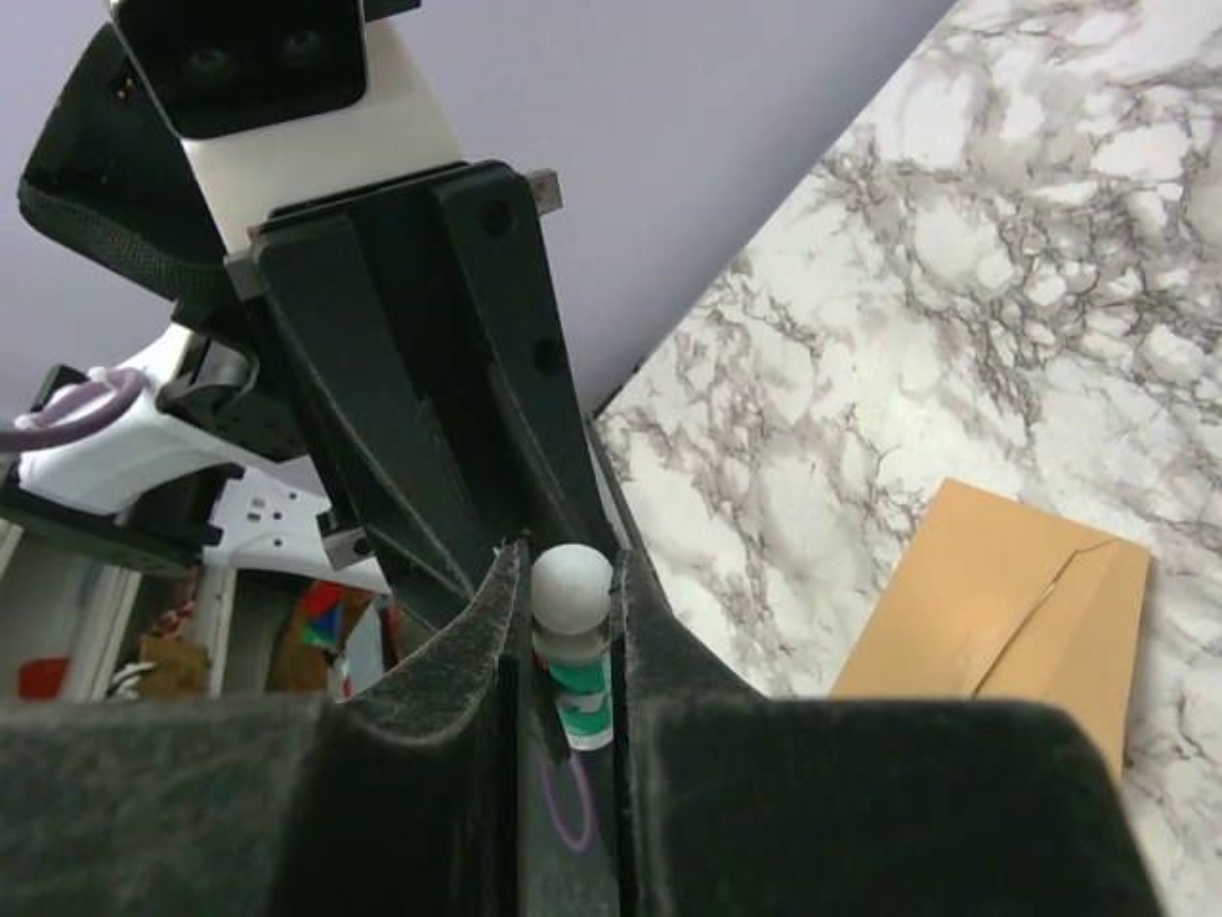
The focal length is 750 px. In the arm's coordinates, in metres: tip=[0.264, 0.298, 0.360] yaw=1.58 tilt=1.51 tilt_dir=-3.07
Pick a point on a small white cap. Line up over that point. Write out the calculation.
Small white cap: pixel (569, 574)
Spot straight below the gripper: (1141, 798)
Offset right in the image ~ 0.006 m, ignoring height (the point only appears left of the landing spot because of the viewpoint)
Offset up in the image ~ -0.008 m, ignoring height (the point only appears above the landing spot because of the viewpoint)
Image right, in the arm's axes = (cos(yaw), sin(yaw)) = (cos(1.58), sin(1.58)) = (-0.009, 1.000)
Image up, in the arm's axes = (-sin(yaw), cos(yaw)) = (-1.000, -0.009)
Move = offset right * image right + offset up * image up = 0.006 * (-0.009, 1.000) + (-0.008) * (-1.000, -0.009) = (0.008, 0.006) m
New position = tip + move = (0.264, 0.298) + (0.008, 0.006) = (0.272, 0.304) m
Distance to move = sqrt(0.008**2 + 0.006**2) = 0.010 m
Lined up to begin with (within 0.02 m)? 0.010 < 0.02, so yes
